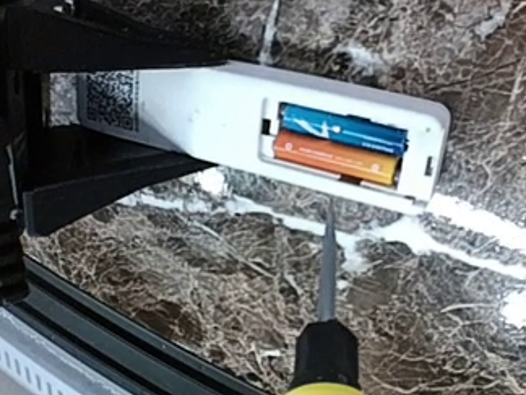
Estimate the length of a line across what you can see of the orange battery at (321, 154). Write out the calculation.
Real size ≈ 4.2 cm
Endpoints: (274, 143), (394, 172)
Apparent size = √((394 - 274)² + (172 - 143)²) = 123 px
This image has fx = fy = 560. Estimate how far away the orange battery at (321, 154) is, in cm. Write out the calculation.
Distance = focal length × real size / apparent size = 560 × 4.2 / 123 = 19.1 cm
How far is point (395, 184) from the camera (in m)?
0.183
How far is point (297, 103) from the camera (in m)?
0.183
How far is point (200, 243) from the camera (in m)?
0.245
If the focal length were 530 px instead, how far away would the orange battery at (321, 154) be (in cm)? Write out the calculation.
Distance = focal length × real size / apparent size = 530 × 4.2 / 123 = 18.1 cm
